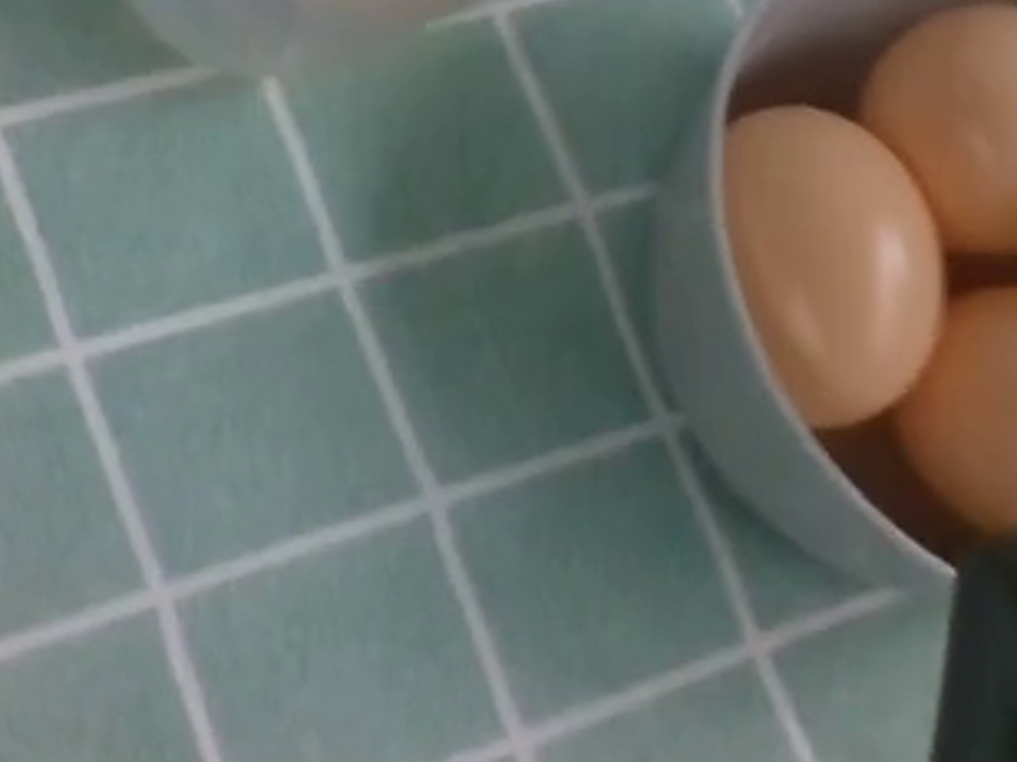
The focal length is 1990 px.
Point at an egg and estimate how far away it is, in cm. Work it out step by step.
Position in the image: (840, 265)
Edge pixels: (786, 107), (886, 408)
Apparent span = √((886 − 786)² + (408 − 107)²) = 317 px
True span ≈ 5.0 cm
Depth = focal length × true span ÷ apparent span = 1990 × 5.0 ÷ 317 = 31.4 cm
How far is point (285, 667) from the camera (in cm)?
29.2
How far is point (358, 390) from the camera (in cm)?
30.9
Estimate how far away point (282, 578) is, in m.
0.296
